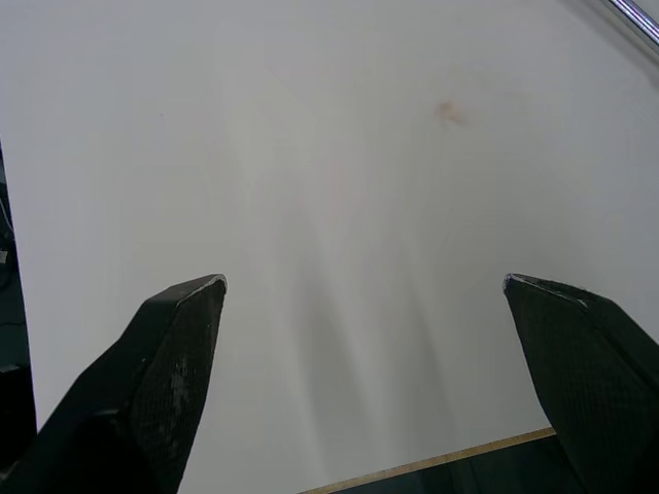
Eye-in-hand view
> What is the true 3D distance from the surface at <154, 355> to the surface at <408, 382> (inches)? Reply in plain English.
It's about 4.4 inches.
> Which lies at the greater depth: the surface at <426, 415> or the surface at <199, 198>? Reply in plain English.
The surface at <199, 198>, it's more distant.
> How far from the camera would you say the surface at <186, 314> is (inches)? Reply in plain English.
It's about 2.9 inches away.
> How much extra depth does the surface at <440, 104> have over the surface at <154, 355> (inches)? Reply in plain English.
The surface at <440, 104> sits 4.4 inches further back.
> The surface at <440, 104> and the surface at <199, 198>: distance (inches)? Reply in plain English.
That's roughly 4.4 inches.
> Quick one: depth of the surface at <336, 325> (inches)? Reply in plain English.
6.4 inches from the camera.
